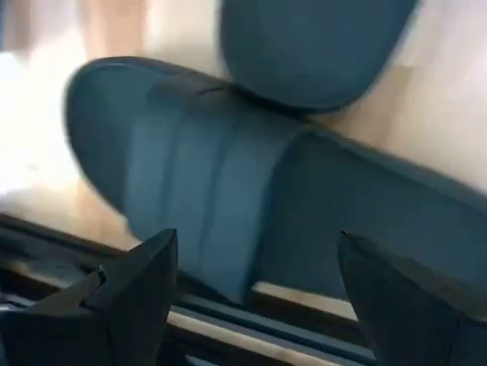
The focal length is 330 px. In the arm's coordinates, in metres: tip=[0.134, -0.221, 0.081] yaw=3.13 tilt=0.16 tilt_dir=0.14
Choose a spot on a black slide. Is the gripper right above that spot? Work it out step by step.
Black slide: at (216, 168)
Spot straight below the gripper: (266, 196)
Offset right in the image ~ -0.023 m
Offset up in the image ~ 0.010 m
Image right, in the arm's axes = (cos(yaw), sin(yaw)) = (cos(3.13), sin(3.13)) = (-1.000, 0.012)
Image up, in the arm's axes = (-sin(yaw), cos(yaw)) = (-0.012, -1.000)
Move = offset right * image right + offset up * image up = -0.023 * (-1.000, 0.012) + 0.010 * (-0.012, -1.000) = (0.023, -0.010) m
Target = tip + move = (0.134, -0.221) + (0.023, -0.010) = (0.157, -0.231) m
Distance to move = sqrt(0.023**2 + (-0.010)**2) = 0.025 m
Lined up (within 0.02 m)? 0.025 >= 0.02, so no
